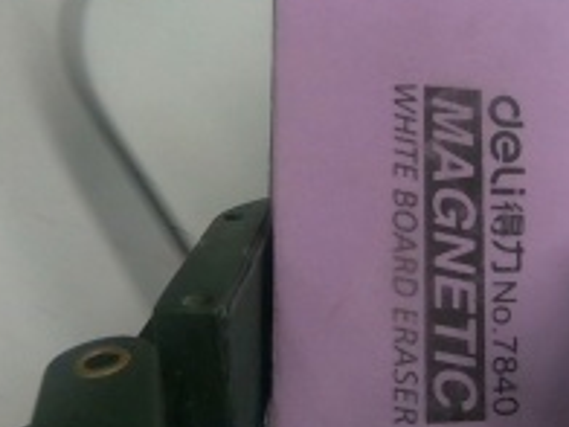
The Euclidean distance from the surface at x=370, y=94 to the eraser at x=442, y=198 measures 0.017 meters.
Measured from the camera, the eraser at x=442, y=198 is 0.082 meters away.
The depth at the surface at x=291, y=167 is 0.083 meters.
As the crow flies, the surface at x=341, y=76 to the surface at x=358, y=277 is 0.026 meters.
